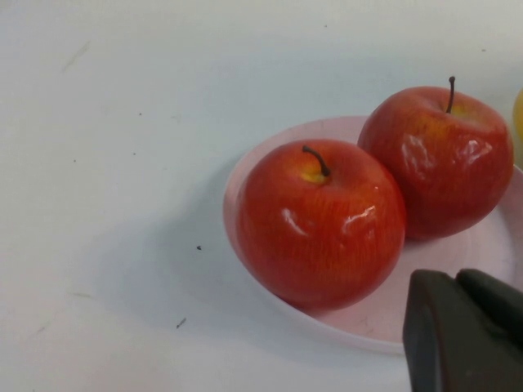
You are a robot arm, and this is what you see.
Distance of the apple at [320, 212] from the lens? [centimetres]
Approx. 20.2 centimetres.
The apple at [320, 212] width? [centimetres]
Approx. 7.6 centimetres.
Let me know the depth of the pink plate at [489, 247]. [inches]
Approx. 11.0 inches.
